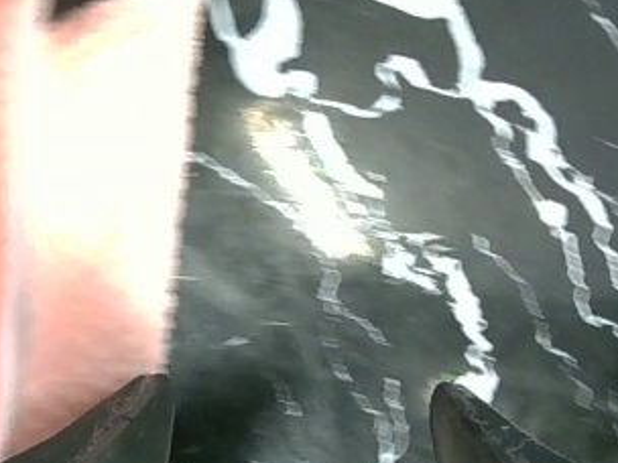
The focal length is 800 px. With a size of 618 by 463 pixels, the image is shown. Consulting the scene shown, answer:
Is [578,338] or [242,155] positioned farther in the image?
[578,338]

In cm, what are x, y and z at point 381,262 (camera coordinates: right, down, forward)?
(1.8, 0.8, 19.8)

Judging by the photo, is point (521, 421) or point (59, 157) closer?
point (59, 157)

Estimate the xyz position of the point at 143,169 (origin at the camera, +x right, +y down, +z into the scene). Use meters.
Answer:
(-0.035, -0.013, 0.169)

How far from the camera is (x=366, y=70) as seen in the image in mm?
202

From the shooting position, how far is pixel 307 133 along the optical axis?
0.193m

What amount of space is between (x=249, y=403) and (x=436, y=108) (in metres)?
0.091

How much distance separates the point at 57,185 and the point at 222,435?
65 millimetres

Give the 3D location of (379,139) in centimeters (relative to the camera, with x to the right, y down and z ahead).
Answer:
(1.8, -2.3, 20.1)

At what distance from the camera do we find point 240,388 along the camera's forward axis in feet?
0.584

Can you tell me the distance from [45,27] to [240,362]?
8.1 centimetres

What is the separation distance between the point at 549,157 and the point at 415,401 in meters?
0.081

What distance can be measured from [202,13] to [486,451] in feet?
0.398

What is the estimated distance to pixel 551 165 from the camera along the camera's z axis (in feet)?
0.741

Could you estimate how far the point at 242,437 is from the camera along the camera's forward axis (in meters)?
0.177

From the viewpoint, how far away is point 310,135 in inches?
7.60

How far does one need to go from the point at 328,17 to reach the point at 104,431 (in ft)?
0.401

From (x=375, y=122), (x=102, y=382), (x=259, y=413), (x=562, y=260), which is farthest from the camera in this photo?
(x=562, y=260)

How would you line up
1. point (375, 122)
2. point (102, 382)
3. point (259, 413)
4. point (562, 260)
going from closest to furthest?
point (102, 382), point (259, 413), point (375, 122), point (562, 260)

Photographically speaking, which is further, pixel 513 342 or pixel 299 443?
pixel 513 342

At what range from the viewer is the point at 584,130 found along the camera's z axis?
0.233 m

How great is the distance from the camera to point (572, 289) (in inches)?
8.85

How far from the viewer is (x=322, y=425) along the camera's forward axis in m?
0.186
